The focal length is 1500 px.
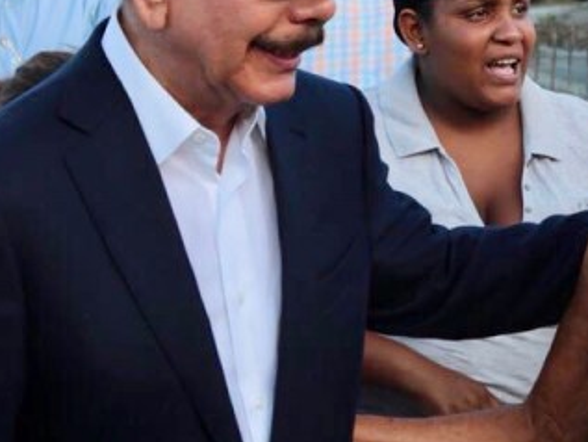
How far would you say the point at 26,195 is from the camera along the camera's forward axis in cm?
220

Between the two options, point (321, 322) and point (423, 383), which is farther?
point (423, 383)

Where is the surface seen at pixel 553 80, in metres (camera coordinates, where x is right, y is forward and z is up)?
(2.87, 16.60, 1.55)

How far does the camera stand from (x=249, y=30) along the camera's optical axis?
227 centimetres

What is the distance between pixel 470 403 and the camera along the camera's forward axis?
313 centimetres

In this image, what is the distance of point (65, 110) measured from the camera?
2300 millimetres

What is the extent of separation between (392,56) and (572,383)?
168 inches

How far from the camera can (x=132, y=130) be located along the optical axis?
7.60ft

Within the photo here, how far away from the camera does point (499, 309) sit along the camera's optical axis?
2.76m

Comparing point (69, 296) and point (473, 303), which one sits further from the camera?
point (473, 303)

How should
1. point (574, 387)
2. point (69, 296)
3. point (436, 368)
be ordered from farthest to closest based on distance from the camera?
point (436, 368)
point (574, 387)
point (69, 296)

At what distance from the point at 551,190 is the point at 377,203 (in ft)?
3.66

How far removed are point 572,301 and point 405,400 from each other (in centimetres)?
75

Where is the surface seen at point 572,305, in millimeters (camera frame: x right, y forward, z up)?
(498, 2700, -150)

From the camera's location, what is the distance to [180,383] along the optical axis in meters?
2.25

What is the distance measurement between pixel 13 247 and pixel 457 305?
91 centimetres

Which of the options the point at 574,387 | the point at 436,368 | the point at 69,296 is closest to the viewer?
the point at 69,296

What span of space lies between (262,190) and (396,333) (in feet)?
1.69

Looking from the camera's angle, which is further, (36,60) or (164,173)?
(36,60)

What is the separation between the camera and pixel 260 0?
7.46 ft

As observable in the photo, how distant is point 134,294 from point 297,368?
0.32m

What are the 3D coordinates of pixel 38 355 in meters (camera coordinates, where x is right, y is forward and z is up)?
(-0.38, 2.23, -0.20)

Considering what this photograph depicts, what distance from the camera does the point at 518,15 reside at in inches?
149
